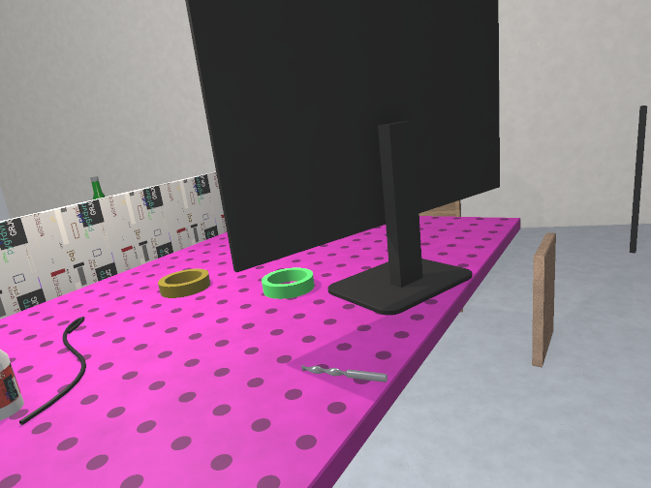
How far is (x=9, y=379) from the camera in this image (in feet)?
1.751

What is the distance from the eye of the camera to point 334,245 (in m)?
1.090

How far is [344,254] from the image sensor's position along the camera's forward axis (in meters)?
1.014

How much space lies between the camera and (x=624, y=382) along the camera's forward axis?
153.4cm

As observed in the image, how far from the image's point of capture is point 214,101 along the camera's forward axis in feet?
1.780

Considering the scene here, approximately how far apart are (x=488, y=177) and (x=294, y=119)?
478mm

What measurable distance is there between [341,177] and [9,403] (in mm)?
529

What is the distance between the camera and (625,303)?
6.793 feet

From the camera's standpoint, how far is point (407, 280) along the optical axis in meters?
0.771

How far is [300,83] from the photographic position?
614 mm

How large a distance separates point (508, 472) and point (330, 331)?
88.8cm

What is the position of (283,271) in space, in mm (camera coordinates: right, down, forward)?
(-83, 54, 875)

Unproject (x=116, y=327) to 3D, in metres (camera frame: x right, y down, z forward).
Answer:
(-0.361, 0.145, 0.757)

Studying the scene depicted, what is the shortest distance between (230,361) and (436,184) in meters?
0.478

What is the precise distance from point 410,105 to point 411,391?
1.156 m

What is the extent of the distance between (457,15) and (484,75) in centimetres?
12.7

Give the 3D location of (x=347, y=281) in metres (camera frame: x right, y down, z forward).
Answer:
(0.039, 0.068, 0.821)

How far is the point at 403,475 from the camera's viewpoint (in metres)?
1.244
